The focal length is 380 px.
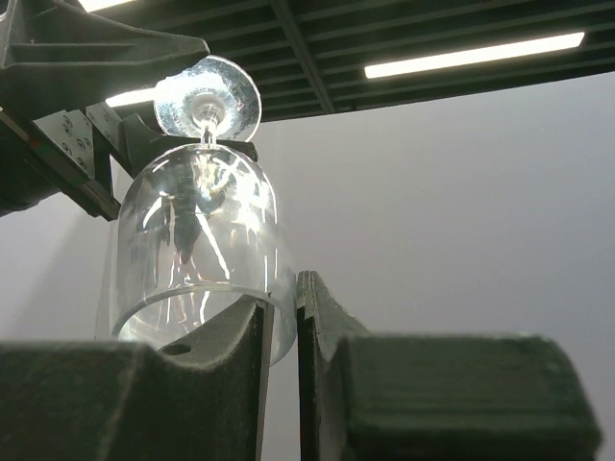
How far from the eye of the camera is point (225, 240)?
12.7cm

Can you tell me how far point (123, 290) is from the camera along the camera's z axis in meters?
0.126

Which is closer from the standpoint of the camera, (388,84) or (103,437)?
(103,437)

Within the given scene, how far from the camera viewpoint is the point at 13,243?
25.37 inches

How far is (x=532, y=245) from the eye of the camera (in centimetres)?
60.3

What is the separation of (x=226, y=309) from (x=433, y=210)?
2.022 feet

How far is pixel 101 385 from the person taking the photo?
0.101 ft

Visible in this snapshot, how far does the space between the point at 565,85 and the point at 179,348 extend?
80.0 cm

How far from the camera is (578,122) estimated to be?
631 mm

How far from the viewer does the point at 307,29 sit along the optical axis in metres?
2.108

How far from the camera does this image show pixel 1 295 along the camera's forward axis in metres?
0.620

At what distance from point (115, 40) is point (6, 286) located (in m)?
0.641

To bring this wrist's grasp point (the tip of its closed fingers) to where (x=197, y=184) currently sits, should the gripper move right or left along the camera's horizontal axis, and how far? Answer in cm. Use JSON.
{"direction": "left", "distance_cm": 3.4}

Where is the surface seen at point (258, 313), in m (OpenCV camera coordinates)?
(-0.013, 0.021, 0.100)

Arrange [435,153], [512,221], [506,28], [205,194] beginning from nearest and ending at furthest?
[205,194] → [512,221] → [435,153] → [506,28]

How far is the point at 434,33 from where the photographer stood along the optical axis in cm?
205.7

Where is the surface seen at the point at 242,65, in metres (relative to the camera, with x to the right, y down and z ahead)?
(-0.414, -1.064, 2.378)

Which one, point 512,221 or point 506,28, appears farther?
point 506,28

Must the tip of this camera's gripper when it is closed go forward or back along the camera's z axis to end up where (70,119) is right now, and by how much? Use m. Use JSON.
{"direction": "forward", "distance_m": 0.042}

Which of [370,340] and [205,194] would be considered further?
[205,194]

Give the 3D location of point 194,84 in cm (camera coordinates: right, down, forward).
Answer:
(-6.5, -8.5, 21.4)

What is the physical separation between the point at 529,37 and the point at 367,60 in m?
0.902

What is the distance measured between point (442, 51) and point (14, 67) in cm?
246.6

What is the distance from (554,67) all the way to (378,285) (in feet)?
7.961

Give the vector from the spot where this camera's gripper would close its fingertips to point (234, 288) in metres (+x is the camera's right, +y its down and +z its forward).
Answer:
(-0.014, 0.000, -0.035)

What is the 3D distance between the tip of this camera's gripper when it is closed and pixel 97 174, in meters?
0.127

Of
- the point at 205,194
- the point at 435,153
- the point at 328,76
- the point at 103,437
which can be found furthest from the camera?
the point at 328,76
